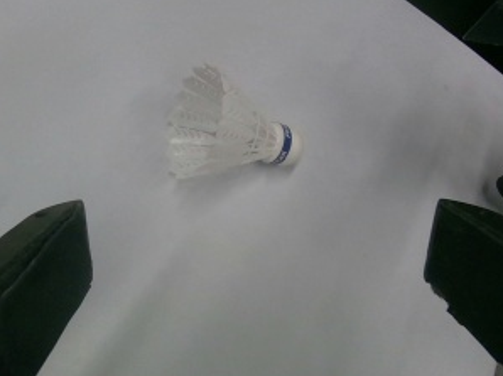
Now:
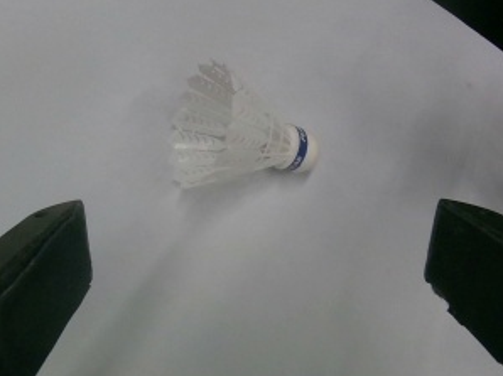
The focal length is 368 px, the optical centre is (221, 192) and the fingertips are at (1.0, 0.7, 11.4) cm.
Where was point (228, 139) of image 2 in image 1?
[219, 135]
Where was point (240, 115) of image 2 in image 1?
[230, 113]
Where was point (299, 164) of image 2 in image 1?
[284, 158]
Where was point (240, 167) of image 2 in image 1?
[230, 161]
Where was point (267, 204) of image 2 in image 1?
[256, 195]
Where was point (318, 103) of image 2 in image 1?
[303, 102]
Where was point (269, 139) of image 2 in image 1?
[256, 135]
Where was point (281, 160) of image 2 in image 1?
[267, 154]
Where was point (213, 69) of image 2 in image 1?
[206, 71]
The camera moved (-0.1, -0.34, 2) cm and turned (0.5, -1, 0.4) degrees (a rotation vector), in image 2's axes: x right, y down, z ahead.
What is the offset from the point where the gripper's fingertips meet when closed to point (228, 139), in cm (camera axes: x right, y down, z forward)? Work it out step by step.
In image 1: (219, 135)
Lens distortion: small
With the camera's turn undone = (219, 135) rotated by (-0.5, 1, -0.4) degrees = (225, 138)
Disparity in x = 225 - 228 = -3 px, too small to triangulate
Depth by eye ≈ 16.6 cm
Right of the camera = (x - centre x) · depth / focal length = (228 - 221) · 16.6 / 368 = 0.3 cm
Down from the camera = (y - centre y) · depth / focal length = (139 - 192) · 16.6 / 368 = -2.4 cm
Offset = (right, down, depth) - fingertips = (0.3, -2.4, 16.6) - (1.0, 0.7, 11.4) = (-0.7, -3.1, 5.2) cm
Would the fingertips close on that exact spot? no
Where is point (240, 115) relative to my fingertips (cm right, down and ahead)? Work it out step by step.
In image 1: (230, 113)
Lens distortion: small
With the camera's turn undone = (230, 113) rotated by (-0.5, 1, -0.4) degrees = (236, 116)
Disparity in x = 236 - 240 = -4 px, too small to triangulate
Depth by eye ≈ 16.2 cm
Right of the camera = (x - centre x) · depth / focal length = (240 - 221) · 16.2 / 368 = 0.8 cm
Down from the camera = (y - centre y) · depth / focal length = (115 - 192) · 16.2 / 368 = -3.4 cm
Offset = (right, down, depth) - fingertips = (0.8, -3.4, 16.2) - (1.0, 0.7, 11.4) = (-0.2, -4.1, 4.8) cm
Would the fingertips close on that exact spot? no
